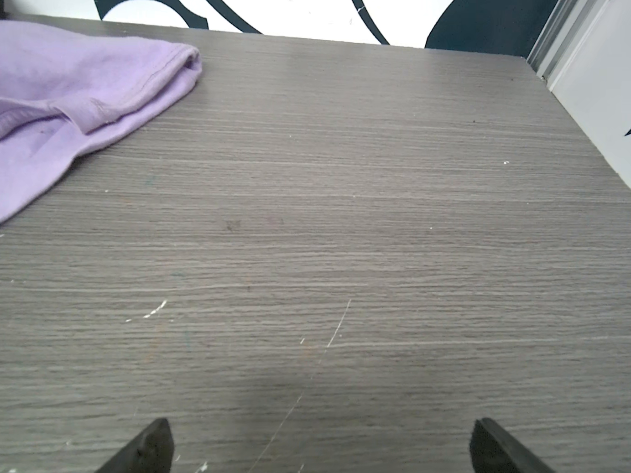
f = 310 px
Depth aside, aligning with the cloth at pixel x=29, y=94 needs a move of 0.204 m to the left and 0.088 m up.
